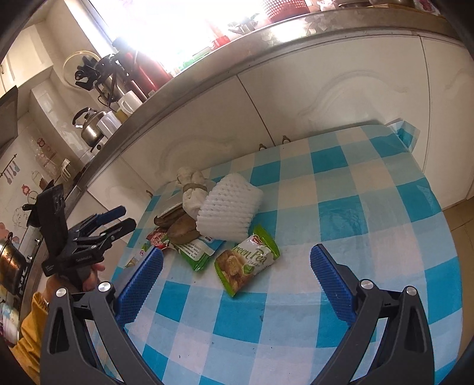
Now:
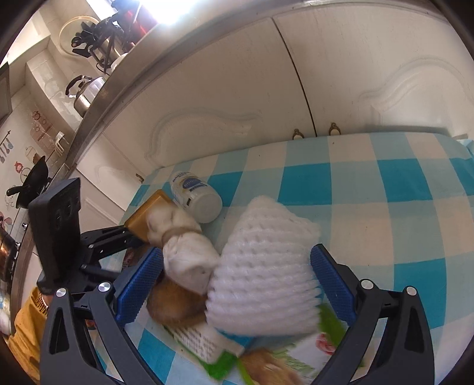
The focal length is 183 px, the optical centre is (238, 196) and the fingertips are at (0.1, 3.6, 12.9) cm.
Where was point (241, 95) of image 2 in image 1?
[223, 126]
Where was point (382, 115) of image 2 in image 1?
[317, 123]
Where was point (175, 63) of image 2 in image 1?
[178, 107]
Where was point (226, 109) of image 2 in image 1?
[214, 135]
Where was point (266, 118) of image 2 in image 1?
[240, 139]
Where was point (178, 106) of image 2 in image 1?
[182, 135]
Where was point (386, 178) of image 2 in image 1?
[314, 161]
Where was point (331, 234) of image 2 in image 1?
[278, 197]
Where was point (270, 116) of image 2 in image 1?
[242, 137]
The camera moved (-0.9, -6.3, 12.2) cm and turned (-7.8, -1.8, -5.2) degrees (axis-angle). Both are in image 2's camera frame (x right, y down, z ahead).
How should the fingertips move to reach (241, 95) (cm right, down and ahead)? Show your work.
Match in image 1: (223, 126)
Lens distortion: too large to triangulate
Estimated depth ≈ 21.2 cm
Right of the camera ≈ 0.4 cm
Down from the camera ≈ -13.1 cm
From the fingertips = (right, down, depth) − fingertips = (0.4, -13.1, 21.2) − (0.1, 3.6, 12.9) = (0.3, -16.7, 8.3) cm
Between the fingers? no
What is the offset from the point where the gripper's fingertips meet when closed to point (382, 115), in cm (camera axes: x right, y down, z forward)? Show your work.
Match in image 1: (317, 123)
Lens distortion: too large to triangulate
Estimated depth ≈ 16.5 cm
Right of the camera ≈ 19.0 cm
Down from the camera ≈ -10.7 cm
From the fingertips = (right, down, depth) − fingertips = (19.0, -10.7, 16.5) − (0.1, 3.6, 12.9) = (18.9, -14.3, 3.6) cm
Between the fingers? no
